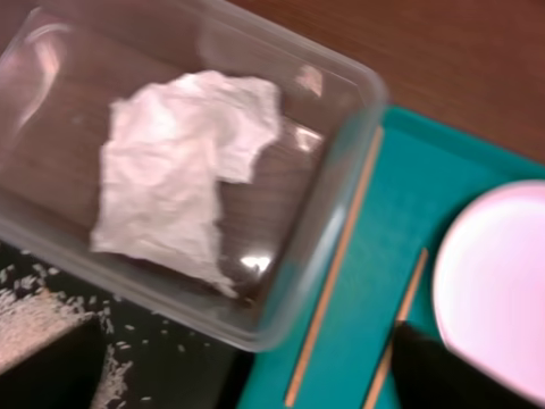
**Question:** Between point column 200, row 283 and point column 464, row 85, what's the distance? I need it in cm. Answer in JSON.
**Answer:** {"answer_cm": 29.5}

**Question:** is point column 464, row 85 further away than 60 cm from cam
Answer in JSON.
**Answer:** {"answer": false}

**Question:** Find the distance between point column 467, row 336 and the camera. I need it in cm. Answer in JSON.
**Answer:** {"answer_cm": 30.6}

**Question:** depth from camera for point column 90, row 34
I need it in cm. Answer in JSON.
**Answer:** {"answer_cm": 32.0}

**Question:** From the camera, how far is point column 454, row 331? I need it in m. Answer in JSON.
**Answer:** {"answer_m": 0.305}

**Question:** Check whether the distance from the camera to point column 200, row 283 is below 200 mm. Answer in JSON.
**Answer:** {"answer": false}

